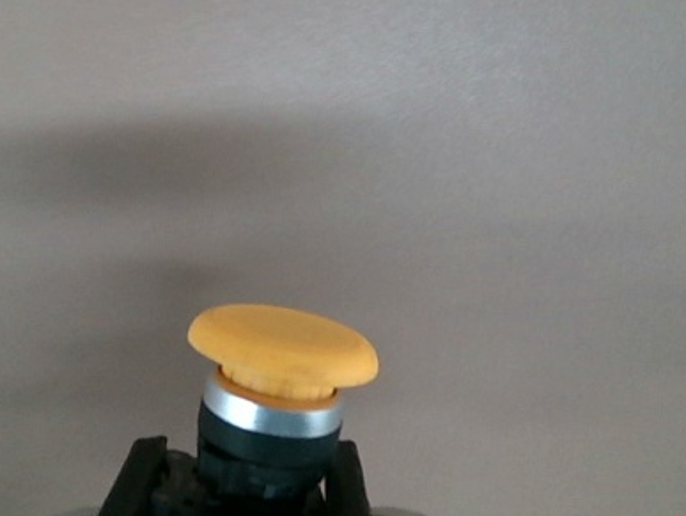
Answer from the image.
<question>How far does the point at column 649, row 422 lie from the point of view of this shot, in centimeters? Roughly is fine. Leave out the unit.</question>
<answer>28</answer>
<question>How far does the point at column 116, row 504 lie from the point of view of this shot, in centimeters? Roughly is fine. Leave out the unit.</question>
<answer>13</answer>
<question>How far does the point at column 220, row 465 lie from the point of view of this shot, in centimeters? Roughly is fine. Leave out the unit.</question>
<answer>13</answer>
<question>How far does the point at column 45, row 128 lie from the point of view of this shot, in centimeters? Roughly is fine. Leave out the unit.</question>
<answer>24</answer>
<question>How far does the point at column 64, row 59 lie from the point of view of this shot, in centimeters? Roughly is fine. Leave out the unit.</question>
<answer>23</answer>
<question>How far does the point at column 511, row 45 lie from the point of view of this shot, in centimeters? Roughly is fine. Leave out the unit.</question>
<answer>25</answer>
